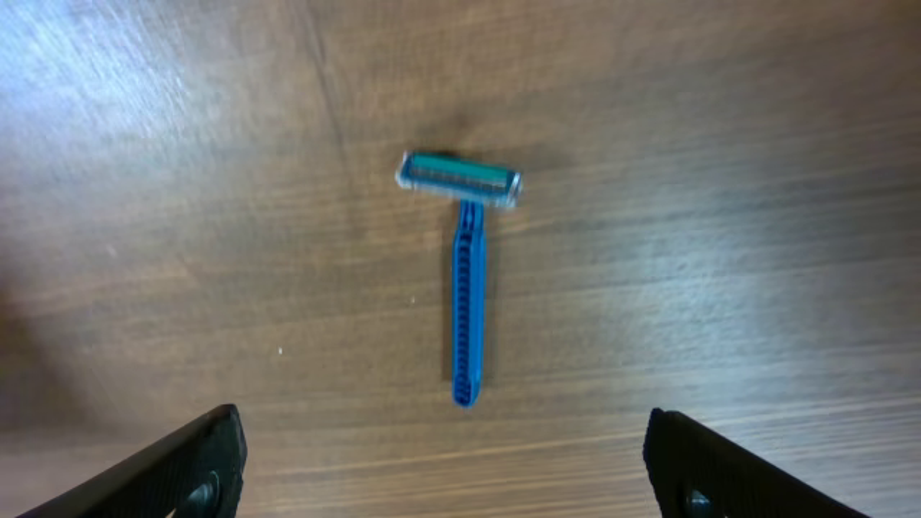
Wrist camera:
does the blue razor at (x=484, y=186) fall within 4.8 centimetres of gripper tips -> nope
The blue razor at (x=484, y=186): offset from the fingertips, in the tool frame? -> right: 0.9 centimetres, up: 2.8 centimetres, forward: 7.8 centimetres
